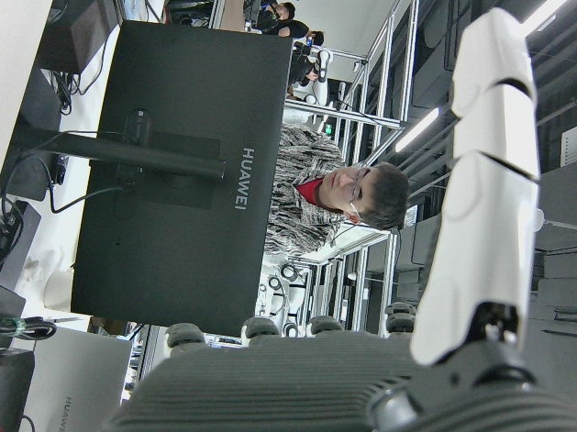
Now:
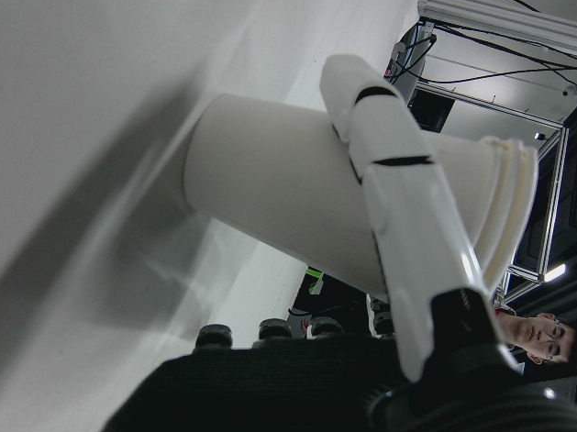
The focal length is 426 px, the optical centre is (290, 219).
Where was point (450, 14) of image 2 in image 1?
out of view
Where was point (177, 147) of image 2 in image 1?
out of view
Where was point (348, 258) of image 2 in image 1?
out of view
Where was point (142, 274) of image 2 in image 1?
out of view
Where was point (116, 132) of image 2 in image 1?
out of view
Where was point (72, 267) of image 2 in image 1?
out of view
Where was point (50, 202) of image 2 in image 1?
out of view
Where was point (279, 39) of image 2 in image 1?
out of view
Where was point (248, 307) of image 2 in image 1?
out of view
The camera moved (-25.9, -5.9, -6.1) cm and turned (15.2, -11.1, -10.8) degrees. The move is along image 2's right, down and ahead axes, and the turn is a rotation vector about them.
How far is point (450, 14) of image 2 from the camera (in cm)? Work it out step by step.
Match in image 1: out of view, so can't triangulate
Estimated depth ≈ 89.8 cm
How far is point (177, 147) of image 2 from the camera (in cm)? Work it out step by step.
Match in image 1: out of view, so can't triangulate
Estimated depth ≈ 15.8 cm
